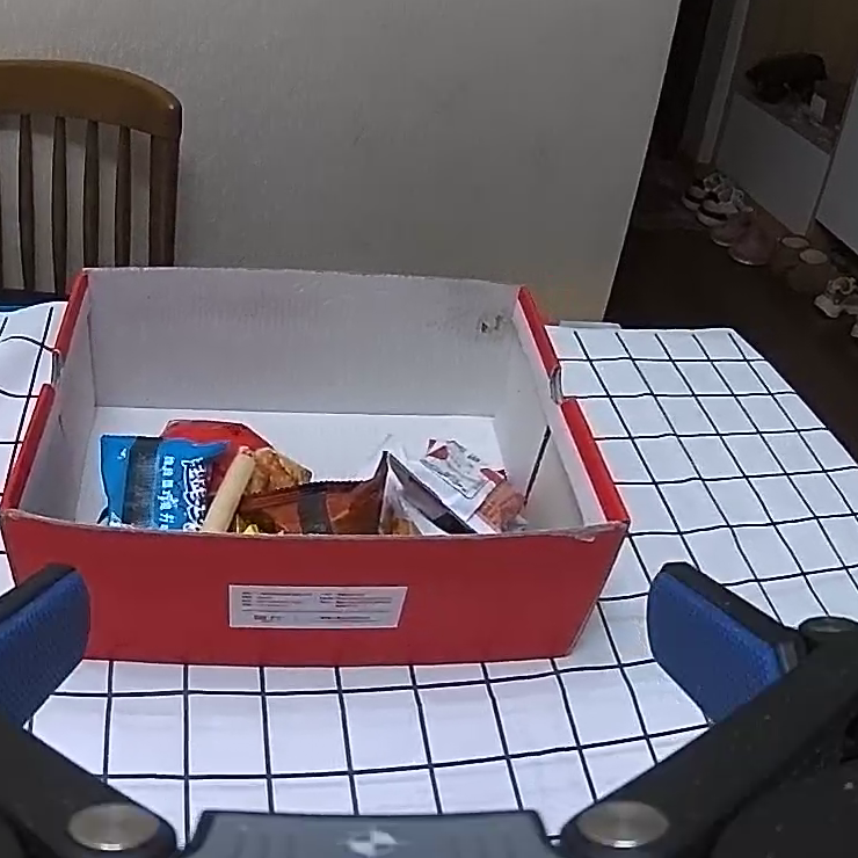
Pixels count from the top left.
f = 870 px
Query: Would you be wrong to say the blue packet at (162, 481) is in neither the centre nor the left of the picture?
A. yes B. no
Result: A
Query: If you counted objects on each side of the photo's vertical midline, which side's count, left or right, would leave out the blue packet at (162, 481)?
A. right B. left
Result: A
